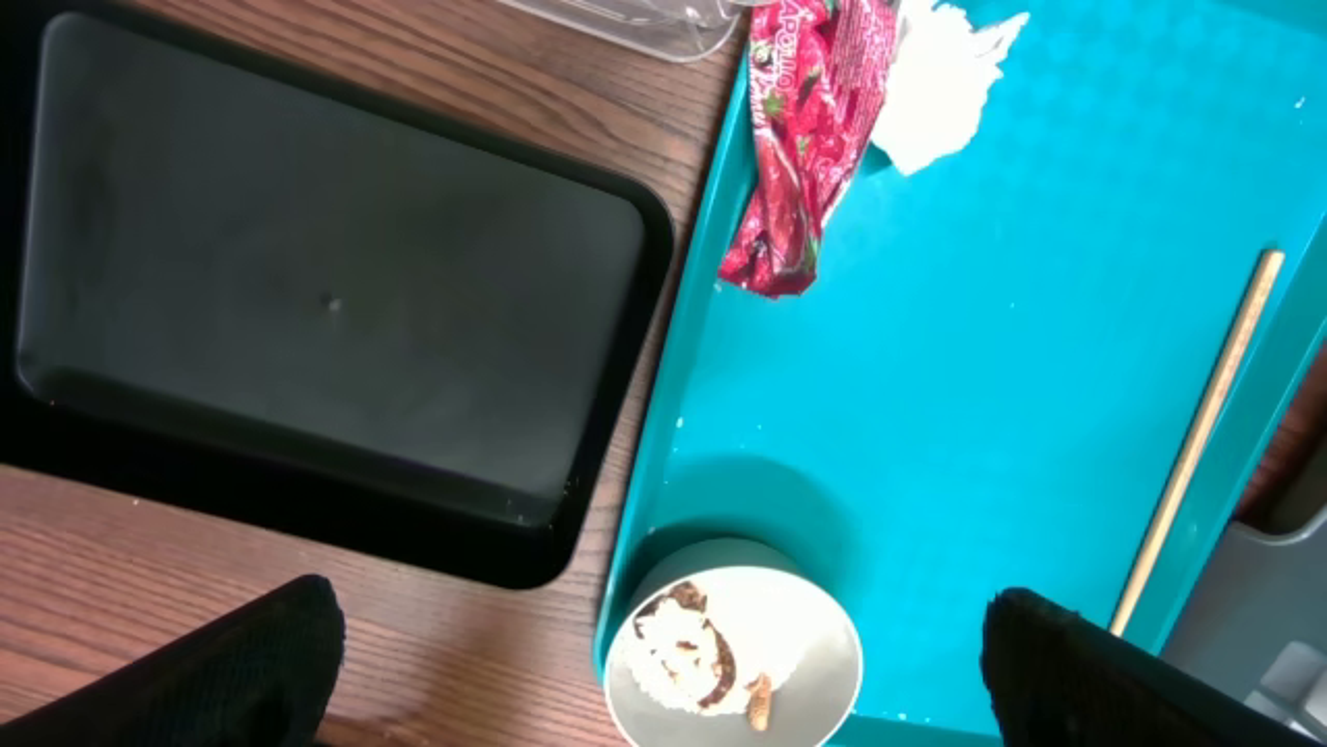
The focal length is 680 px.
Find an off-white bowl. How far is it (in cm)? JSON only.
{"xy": [735, 567], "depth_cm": 30.8}
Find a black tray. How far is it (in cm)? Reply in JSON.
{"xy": [328, 287], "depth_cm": 29.5}
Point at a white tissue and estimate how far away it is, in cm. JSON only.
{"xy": [950, 54], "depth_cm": 25.1}
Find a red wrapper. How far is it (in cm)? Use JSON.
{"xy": [822, 40], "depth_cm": 25.3}
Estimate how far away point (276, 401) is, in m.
0.31
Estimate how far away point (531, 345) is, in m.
0.31
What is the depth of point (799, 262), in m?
0.28
